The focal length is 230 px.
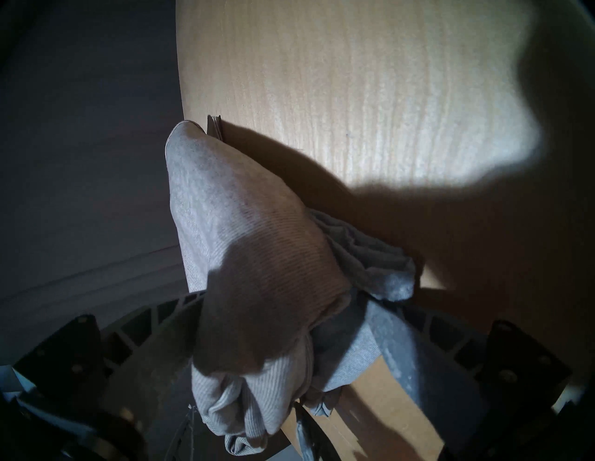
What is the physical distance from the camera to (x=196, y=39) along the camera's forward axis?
21.8 cm

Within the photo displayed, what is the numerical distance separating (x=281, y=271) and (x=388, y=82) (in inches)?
3.19

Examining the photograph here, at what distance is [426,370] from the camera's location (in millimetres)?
62

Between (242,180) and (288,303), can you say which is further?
(242,180)

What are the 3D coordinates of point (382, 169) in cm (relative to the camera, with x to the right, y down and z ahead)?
(3.6, -2.5, 9.1)

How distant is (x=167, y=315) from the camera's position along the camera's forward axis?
78 mm

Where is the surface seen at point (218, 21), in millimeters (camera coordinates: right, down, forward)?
(-68, -184, 169)

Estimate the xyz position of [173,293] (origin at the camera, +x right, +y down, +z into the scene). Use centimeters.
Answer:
(-55.3, 29.4, 99.0)

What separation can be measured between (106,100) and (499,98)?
93.6cm

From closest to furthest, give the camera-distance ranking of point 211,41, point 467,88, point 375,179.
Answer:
point 467,88 → point 375,179 → point 211,41

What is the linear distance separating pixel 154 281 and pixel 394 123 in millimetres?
1090

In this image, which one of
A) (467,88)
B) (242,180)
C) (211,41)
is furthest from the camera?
(211,41)

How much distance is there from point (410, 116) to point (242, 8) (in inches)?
6.04

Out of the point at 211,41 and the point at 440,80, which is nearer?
the point at 440,80

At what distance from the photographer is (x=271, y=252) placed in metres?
0.09

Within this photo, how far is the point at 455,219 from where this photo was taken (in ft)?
0.24

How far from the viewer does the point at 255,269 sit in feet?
0.28

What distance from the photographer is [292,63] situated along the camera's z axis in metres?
0.11

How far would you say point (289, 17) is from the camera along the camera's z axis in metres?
0.10

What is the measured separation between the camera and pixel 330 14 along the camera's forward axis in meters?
0.09

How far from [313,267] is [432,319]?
1.80 inches

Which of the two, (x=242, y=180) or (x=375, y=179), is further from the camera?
(x=242, y=180)

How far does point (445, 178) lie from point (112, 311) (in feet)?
3.92
